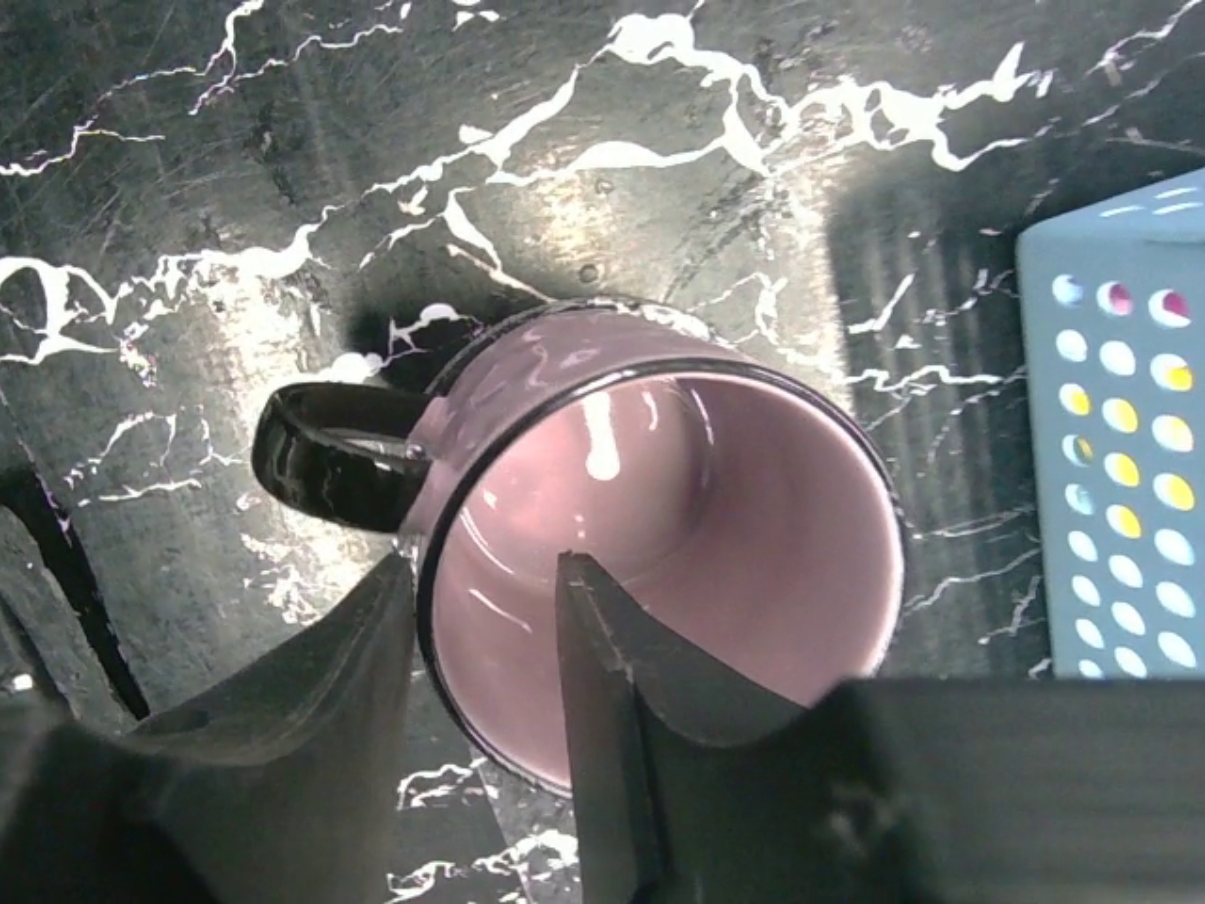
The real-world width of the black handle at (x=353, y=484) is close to 32 mm.
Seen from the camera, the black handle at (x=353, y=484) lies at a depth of 142 mm.
